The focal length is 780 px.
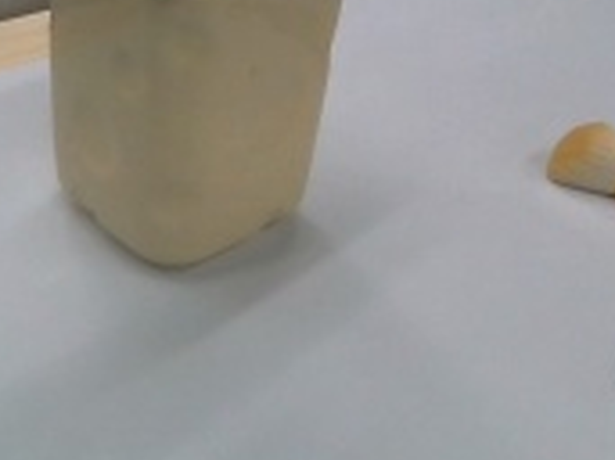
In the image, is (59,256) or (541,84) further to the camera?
(541,84)

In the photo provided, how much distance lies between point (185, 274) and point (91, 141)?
59mm

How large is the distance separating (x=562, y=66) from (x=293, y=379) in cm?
31.1

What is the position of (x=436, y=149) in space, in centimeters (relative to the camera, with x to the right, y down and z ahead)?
(6.0, -3.9, 38.3)

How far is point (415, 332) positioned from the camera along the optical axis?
0.28 m

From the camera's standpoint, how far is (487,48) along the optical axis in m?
0.49

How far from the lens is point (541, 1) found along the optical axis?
1.867 feet

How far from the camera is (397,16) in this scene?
0.52 meters

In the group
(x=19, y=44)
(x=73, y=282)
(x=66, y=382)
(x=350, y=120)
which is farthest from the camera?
(x=19, y=44)

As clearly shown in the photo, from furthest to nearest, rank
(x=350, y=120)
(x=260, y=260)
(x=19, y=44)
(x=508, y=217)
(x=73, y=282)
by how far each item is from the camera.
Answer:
(x=19, y=44) → (x=350, y=120) → (x=508, y=217) → (x=260, y=260) → (x=73, y=282)

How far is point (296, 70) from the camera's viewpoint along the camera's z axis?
0.26 metres

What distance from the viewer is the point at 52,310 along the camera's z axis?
0.26 meters

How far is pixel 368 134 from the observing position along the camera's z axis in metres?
0.39

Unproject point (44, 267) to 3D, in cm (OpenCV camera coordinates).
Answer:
(-9.5, 1.4, 27.3)

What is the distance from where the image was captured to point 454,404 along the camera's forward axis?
25.6cm

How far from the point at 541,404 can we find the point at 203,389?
0.11m

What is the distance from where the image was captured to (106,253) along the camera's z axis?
0.28 meters

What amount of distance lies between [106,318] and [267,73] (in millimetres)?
98

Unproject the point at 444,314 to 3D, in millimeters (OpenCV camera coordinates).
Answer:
(47, 30, 290)

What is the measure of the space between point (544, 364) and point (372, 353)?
0.192 ft

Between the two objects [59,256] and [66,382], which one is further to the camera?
[59,256]

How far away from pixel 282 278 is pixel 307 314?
20 mm

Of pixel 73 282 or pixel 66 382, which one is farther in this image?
pixel 73 282
